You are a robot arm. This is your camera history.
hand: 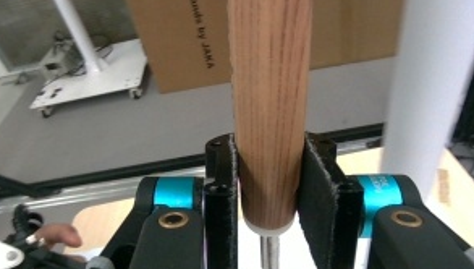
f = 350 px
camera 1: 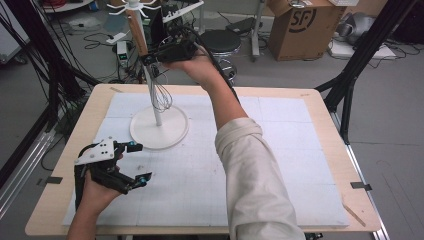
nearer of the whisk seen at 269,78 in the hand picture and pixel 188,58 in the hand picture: The whisk seen at 269,78 in the hand picture
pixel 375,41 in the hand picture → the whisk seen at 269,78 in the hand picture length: 200 centimeters
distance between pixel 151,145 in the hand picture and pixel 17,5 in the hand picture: 162 centimeters
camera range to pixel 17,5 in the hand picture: 243 centimeters
